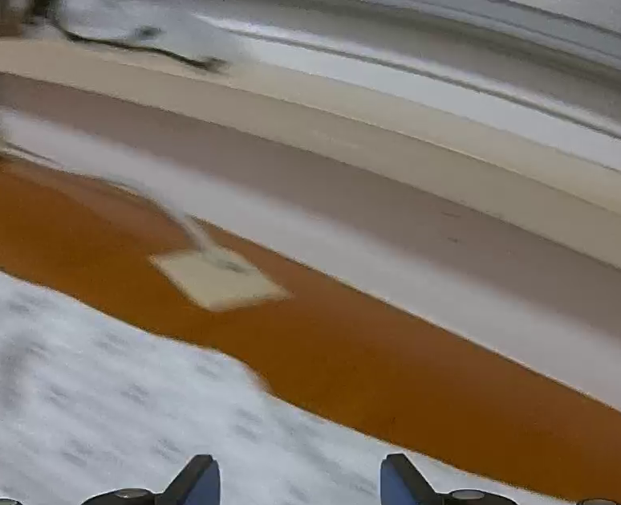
Depth to point 294,374, please. Report lengths in mm. Digits only.

283

Give the depth of point 249,20 relative to the camera. Report lengths in mm. Digits only.

473

Along the viewing direction, how far away is point 497,98? Report lengths in mm. Digits only.

387

For this image, determine the depth of point 616,112. Report lengths in mm. Digits only.

346

Distance from camera: which is greater, point 30,221 or point 407,170?

point 30,221

